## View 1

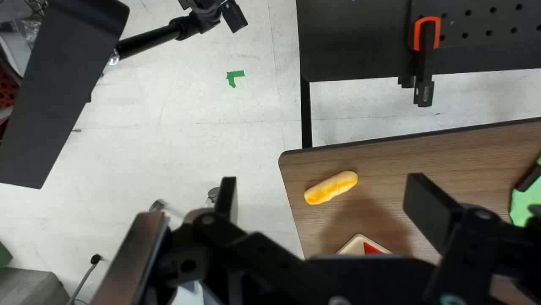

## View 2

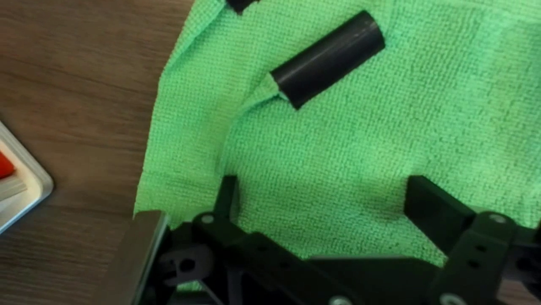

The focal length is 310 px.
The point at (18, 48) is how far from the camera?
~0.151 m.
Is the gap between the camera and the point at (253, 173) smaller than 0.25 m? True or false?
True.
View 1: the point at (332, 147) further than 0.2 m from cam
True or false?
True.
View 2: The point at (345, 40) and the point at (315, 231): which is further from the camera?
The point at (315, 231).
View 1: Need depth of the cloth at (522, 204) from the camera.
~0.515 m.
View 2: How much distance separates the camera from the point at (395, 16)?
~0.142 m.
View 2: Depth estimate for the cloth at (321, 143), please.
~0.152 m.
